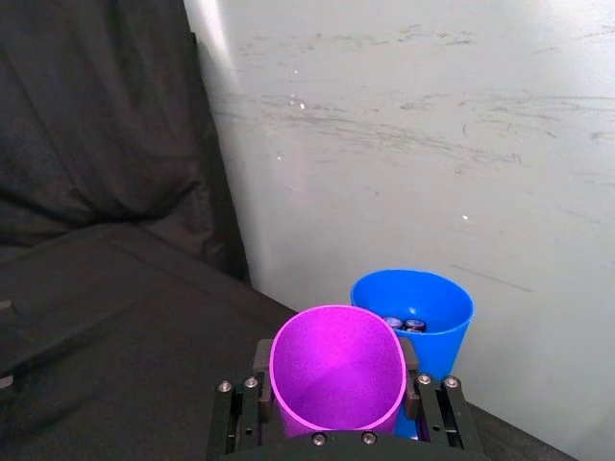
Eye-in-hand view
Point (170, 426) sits 34.5 cm from the camera.
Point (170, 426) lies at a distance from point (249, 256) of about 73.4 cm.
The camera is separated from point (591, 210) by 43.8 cm.
